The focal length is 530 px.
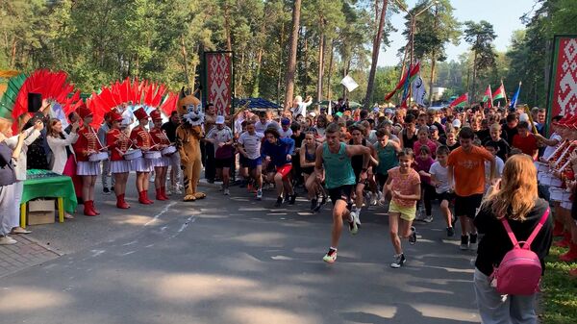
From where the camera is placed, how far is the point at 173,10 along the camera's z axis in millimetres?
47375

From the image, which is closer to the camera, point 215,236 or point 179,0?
point 215,236

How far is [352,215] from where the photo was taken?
7.50 m

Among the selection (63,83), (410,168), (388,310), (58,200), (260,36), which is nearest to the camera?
(388,310)

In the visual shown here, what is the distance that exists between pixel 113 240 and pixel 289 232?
2749mm

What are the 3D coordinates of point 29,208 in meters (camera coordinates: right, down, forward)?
(-4.13, 0.74, 8.40)

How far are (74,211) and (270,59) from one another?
5238 centimetres

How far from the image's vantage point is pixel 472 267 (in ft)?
22.5

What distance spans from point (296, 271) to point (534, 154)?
18.0 ft

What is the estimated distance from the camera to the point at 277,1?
5588 cm

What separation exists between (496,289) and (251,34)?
176 ft

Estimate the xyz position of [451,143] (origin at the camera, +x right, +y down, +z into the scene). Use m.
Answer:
(3.12, -0.35, 10.09)

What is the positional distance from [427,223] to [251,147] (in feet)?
14.1

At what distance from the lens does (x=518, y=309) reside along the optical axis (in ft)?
13.0

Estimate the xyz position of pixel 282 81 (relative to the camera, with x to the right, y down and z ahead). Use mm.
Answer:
(-706, -9128, 59531)

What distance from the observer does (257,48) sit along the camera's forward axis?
58.8m

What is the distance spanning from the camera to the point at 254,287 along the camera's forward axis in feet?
19.4

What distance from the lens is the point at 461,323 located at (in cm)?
503

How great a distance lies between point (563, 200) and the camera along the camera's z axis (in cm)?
724

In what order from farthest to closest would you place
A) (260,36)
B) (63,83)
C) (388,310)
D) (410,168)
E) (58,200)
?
(260,36) → (63,83) → (58,200) → (410,168) → (388,310)

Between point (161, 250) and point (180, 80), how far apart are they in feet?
152

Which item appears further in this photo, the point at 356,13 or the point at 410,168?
the point at 356,13

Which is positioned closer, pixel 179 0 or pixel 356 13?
pixel 179 0
